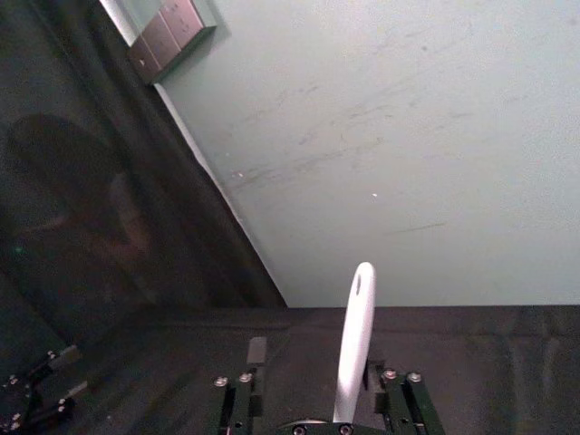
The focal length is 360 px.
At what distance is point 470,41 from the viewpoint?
1.677 ft

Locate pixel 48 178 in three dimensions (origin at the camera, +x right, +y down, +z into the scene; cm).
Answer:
(-54.4, -9.1, 79.9)

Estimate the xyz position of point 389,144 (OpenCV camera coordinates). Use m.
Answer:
(0.183, -0.135, 0.652)

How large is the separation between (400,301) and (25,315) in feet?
2.726

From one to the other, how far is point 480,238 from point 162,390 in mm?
585

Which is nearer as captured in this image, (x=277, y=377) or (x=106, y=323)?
(x=277, y=377)

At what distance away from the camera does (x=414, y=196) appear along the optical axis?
675 millimetres

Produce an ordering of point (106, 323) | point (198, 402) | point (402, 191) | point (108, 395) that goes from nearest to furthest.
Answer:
point (198, 402) < point (108, 395) < point (402, 191) < point (106, 323)

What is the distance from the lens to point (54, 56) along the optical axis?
0.799m

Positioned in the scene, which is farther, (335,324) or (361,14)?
(361,14)

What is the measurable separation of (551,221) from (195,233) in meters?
0.783

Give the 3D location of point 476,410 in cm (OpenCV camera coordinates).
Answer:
(14.5, 14.9, 27.4)

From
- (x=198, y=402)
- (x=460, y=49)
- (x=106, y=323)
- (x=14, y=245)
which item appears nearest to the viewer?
(x=198, y=402)

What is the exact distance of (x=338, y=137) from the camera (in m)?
0.701

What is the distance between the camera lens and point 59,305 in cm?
81.3

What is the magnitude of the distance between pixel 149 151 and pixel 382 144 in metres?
0.578

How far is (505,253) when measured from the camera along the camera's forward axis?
0.638 metres

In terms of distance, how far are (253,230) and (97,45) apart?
587 millimetres

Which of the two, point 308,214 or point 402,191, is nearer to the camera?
point 402,191

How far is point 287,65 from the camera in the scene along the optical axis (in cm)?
68.4

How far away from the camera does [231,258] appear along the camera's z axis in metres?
0.982

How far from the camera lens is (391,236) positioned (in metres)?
0.748

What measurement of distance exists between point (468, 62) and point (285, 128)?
36.4 cm
